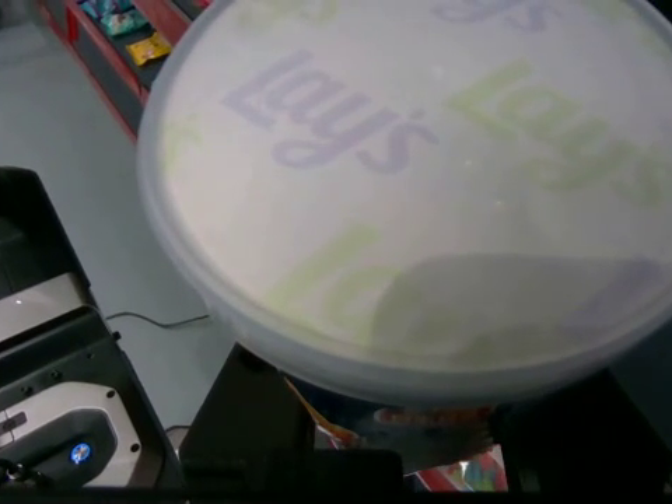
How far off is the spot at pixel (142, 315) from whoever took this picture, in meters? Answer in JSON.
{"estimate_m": 1.40}

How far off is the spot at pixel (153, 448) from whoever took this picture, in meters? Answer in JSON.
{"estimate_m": 0.41}

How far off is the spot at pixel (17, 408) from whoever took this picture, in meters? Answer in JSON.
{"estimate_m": 0.44}

